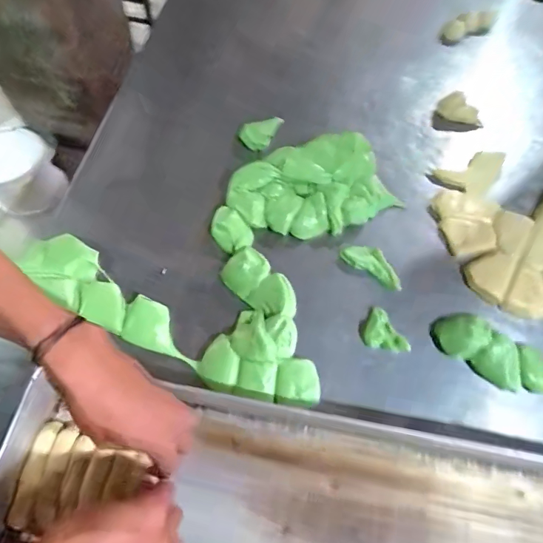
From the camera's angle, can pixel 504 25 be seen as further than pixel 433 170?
Yes

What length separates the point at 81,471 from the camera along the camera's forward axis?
1.358 feet

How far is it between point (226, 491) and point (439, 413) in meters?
0.249

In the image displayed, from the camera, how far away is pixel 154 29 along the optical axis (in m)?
2.014

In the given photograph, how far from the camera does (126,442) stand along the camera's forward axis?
0.344 m

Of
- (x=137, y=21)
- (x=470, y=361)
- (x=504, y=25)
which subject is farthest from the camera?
(x=137, y=21)

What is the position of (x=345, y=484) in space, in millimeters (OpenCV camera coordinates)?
(77, 222, 434)

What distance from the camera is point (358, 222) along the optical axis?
1.876 ft

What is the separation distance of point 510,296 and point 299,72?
58.6 centimetres

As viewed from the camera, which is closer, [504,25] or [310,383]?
[310,383]

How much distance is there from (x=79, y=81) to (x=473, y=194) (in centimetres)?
138.9

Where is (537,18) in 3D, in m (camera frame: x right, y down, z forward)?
(0.570, -0.542, 0.894)

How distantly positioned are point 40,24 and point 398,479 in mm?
1588

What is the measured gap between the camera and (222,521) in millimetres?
418

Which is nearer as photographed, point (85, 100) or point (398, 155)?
point (398, 155)

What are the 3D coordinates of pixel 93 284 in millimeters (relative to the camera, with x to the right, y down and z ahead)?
(-218, 16, 511)

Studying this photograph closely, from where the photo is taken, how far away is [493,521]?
42.5 cm

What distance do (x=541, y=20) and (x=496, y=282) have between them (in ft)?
2.352

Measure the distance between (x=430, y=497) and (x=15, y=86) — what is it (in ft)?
5.877

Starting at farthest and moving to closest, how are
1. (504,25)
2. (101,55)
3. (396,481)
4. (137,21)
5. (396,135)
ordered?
(137,21)
(101,55)
(504,25)
(396,135)
(396,481)

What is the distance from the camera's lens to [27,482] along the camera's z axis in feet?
1.333

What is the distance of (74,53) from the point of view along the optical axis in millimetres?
1368

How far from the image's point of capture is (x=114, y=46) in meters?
1.364
